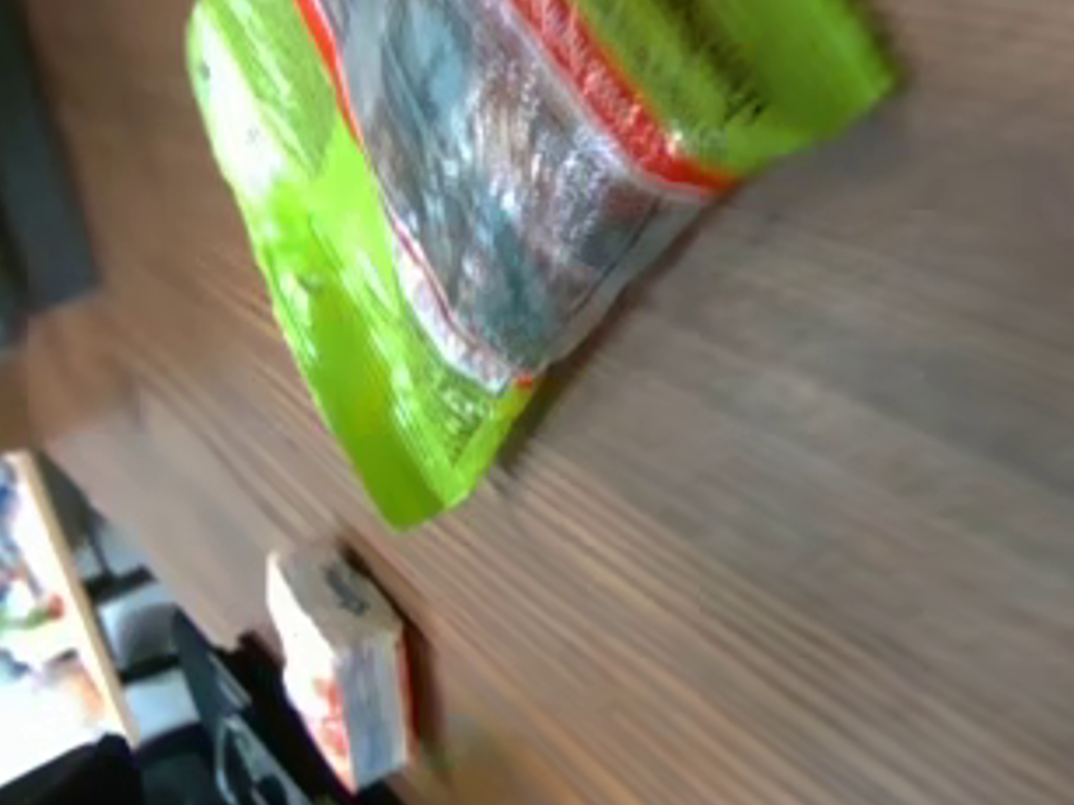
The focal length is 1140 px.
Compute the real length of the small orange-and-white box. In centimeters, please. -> around 8 cm
